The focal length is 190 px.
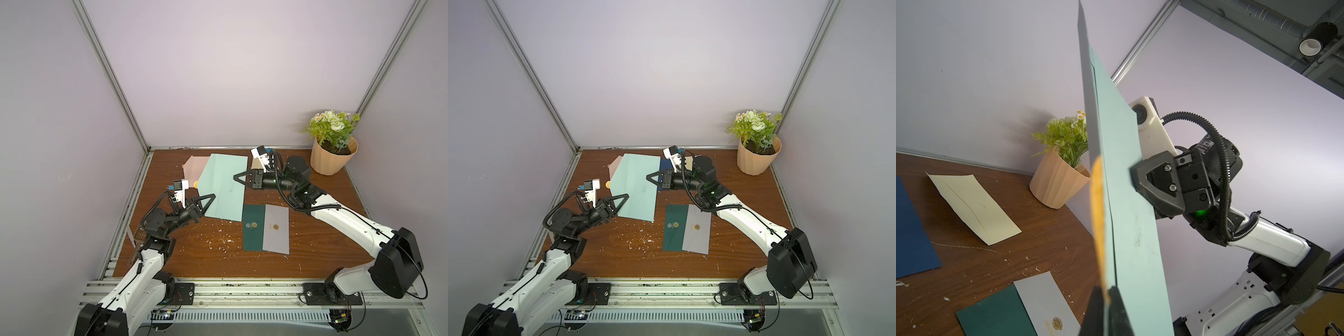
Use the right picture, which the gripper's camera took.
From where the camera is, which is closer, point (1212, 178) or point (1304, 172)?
point (1212, 178)

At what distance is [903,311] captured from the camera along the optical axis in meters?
0.205

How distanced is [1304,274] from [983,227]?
0.648 metres

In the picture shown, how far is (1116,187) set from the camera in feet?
0.423

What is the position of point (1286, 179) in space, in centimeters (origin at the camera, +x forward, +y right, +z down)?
(65.2, 52.6, 3.9)

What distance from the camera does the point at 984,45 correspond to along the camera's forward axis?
43.2 cm

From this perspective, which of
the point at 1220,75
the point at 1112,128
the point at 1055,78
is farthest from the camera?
the point at 1220,75

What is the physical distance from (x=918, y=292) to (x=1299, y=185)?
3.110 ft

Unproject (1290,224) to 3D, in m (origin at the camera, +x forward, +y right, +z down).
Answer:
(0.633, 0.531, 0.168)

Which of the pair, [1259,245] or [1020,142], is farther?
[1020,142]

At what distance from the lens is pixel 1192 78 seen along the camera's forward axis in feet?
2.480

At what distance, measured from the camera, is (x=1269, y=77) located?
0.688 metres

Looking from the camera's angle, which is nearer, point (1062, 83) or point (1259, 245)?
point (1259, 245)

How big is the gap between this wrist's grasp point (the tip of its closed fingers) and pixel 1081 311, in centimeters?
42.5

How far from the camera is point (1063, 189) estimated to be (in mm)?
666

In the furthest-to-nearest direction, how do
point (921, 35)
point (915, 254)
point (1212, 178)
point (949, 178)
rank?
point (949, 178) → point (921, 35) → point (915, 254) → point (1212, 178)

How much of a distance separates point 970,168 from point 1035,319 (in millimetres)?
432

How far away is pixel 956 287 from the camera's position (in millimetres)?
268

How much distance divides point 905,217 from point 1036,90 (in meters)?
0.456

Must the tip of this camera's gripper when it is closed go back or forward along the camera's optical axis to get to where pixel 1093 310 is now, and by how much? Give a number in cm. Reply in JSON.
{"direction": "back", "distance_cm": 2.1}

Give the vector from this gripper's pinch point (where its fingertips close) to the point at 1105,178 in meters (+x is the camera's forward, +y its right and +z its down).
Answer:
(0.029, -0.001, -0.051)

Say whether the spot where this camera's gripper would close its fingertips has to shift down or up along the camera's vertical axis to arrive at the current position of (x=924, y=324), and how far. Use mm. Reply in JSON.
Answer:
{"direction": "down", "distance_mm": 135}

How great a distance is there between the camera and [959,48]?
0.398 m

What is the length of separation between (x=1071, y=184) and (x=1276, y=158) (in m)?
0.685

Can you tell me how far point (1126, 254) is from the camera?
0.376ft

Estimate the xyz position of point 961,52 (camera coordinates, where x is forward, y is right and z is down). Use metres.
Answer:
(0.403, -0.352, -0.238)

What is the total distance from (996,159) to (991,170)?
1.77 inches
